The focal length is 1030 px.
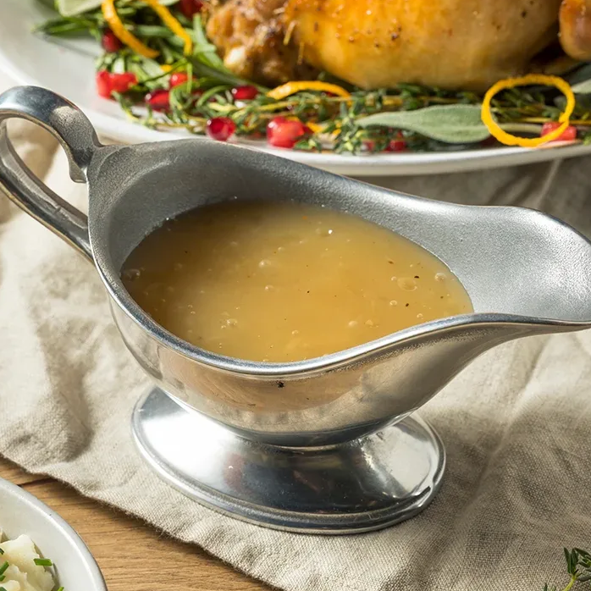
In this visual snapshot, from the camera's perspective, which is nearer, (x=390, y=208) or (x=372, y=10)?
(x=390, y=208)

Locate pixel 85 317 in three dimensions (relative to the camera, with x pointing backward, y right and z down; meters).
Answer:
(-1.98, -0.40, 0.04)

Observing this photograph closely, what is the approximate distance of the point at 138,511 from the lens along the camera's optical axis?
5.07 ft

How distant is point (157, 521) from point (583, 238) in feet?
2.44

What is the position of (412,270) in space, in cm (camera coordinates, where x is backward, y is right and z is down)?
(-160, 18, -4)

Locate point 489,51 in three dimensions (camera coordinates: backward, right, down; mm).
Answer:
(-2251, 426, -535)

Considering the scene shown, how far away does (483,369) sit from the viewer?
6.23 ft

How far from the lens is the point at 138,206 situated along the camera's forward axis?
164cm

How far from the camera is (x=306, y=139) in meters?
2.30

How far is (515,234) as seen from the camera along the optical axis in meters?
1.53

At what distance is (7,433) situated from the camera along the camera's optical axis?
1672mm

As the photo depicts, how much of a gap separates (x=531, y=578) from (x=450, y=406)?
0.41 m

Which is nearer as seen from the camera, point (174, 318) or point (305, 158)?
point (174, 318)

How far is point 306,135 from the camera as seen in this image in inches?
91.4

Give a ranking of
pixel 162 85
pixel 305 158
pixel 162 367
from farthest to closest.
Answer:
pixel 162 85 → pixel 305 158 → pixel 162 367

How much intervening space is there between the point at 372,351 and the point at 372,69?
1.19 metres

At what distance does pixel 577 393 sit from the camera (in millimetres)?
1830

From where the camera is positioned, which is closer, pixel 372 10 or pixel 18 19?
pixel 372 10

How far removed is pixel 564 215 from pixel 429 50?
1.61ft

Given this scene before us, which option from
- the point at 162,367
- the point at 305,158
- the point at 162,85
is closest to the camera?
the point at 162,367

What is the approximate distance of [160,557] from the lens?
1502 millimetres

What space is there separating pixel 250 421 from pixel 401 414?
0.22 metres

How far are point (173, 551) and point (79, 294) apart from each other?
0.70m
